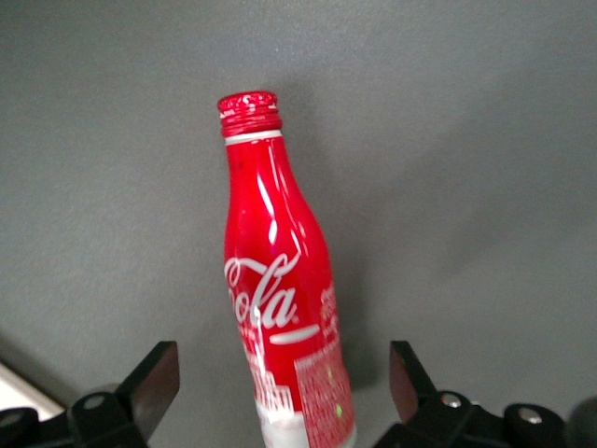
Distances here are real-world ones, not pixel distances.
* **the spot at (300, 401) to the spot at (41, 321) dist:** 0.155 m
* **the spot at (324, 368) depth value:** 0.158 m
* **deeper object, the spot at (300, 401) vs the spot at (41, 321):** the spot at (41, 321)
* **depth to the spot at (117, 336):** 0.204 m
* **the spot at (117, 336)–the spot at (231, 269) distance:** 0.103 m
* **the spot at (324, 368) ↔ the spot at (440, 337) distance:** 0.087 m
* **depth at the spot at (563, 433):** 0.082 m
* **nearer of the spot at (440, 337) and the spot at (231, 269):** the spot at (231, 269)
